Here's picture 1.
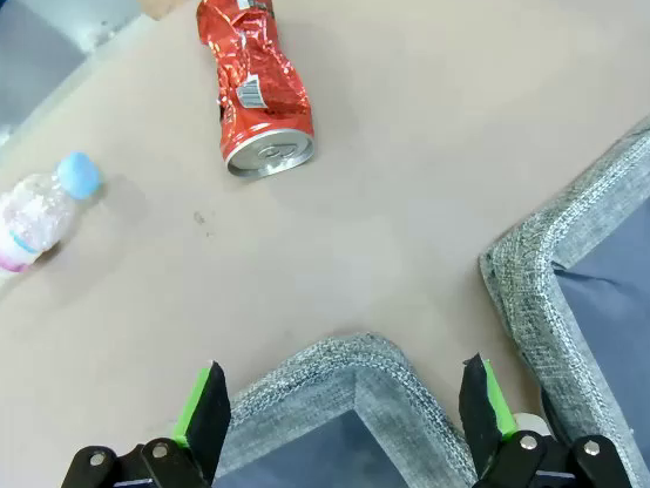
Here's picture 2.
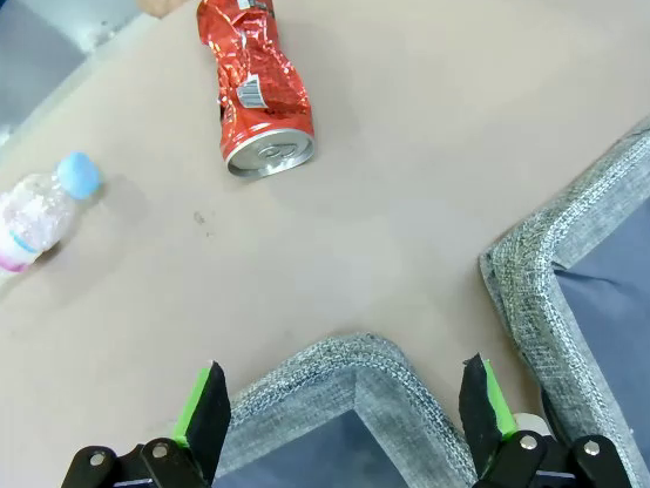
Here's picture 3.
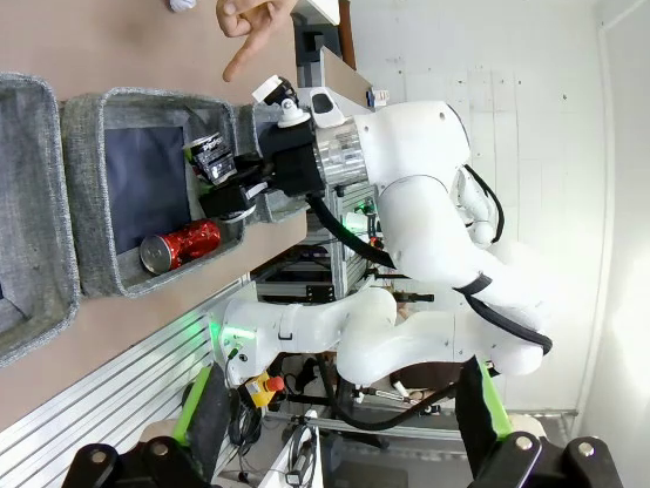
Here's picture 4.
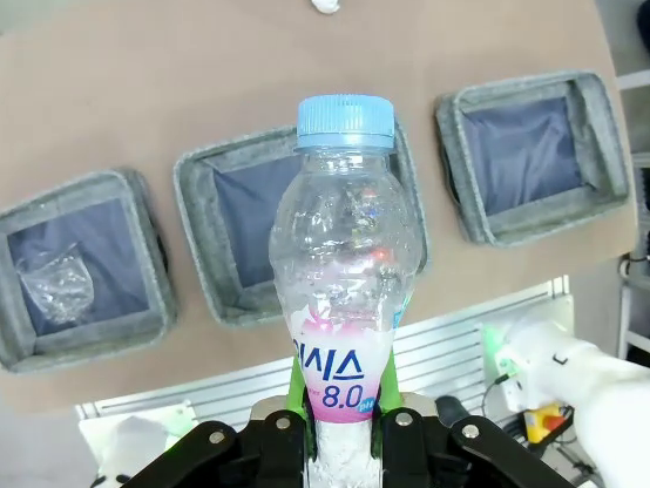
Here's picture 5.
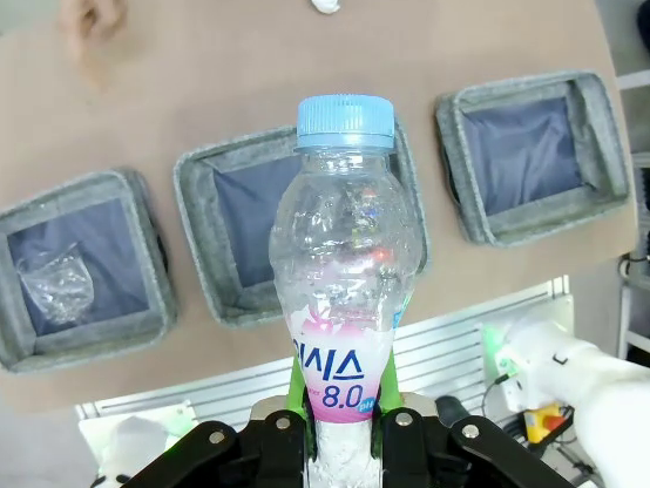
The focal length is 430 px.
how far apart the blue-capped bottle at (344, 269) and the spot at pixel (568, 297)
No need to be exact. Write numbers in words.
eighty-nine centimetres
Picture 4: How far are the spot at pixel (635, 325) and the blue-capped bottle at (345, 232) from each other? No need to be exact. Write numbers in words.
two hundred twenty-six centimetres
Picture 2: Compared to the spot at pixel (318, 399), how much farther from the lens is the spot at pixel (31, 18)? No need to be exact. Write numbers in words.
one hundred twenty-four centimetres
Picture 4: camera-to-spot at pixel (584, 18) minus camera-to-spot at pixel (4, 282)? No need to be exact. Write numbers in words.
nine centimetres
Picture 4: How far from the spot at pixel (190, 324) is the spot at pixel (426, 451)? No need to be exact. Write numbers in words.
fifty-three centimetres
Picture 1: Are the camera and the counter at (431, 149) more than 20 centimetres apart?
yes
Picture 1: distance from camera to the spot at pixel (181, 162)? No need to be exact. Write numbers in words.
twenty-seven centimetres
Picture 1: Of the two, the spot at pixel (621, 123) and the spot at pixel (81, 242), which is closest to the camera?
the spot at pixel (621, 123)
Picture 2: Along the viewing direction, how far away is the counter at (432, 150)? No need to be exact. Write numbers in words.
twenty-five centimetres
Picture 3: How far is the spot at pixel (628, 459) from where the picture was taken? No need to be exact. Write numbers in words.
two hundred twenty-one centimetres
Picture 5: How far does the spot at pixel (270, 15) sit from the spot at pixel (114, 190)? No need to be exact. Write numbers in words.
thirty-two centimetres
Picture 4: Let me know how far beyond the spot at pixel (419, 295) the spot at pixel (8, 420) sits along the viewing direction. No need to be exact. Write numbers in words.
eighty-one centimetres
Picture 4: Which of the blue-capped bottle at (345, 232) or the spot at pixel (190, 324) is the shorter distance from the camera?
the blue-capped bottle at (345, 232)
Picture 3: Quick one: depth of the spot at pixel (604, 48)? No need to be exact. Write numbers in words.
two hundred fifty-eight centimetres
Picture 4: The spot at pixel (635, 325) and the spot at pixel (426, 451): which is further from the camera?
the spot at pixel (635, 325)
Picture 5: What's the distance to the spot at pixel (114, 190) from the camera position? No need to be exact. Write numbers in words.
fifty-three centimetres
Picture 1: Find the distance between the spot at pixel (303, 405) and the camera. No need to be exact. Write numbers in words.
twenty-three centimetres
